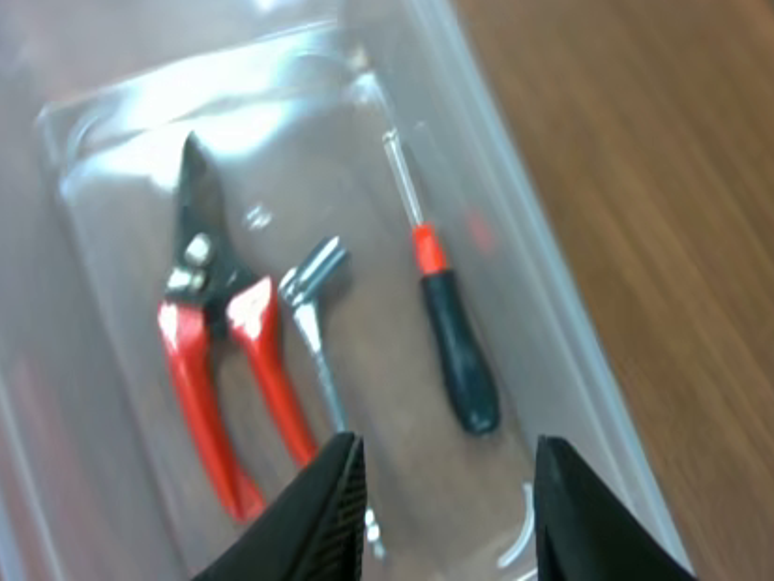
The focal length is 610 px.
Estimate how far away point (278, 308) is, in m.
0.28
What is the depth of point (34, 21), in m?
0.29
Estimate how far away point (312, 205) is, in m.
0.30
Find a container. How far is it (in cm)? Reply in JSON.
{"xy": [79, 34], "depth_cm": 29.3}
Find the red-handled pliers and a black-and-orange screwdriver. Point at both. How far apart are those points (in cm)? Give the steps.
Red-handled pliers: pixel (222, 302), depth ≈ 27.2 cm
Black-and-orange screwdriver: pixel (467, 373), depth ≈ 27.4 cm
Gap in the image plane ≈ 11.5 cm
Depth gap = 27.4 - 27.2 = 0.2 cm
Total distance = √(gap in the image plane² + depth gap²) = √(11.5² + 0.2²) = 11.5 cm
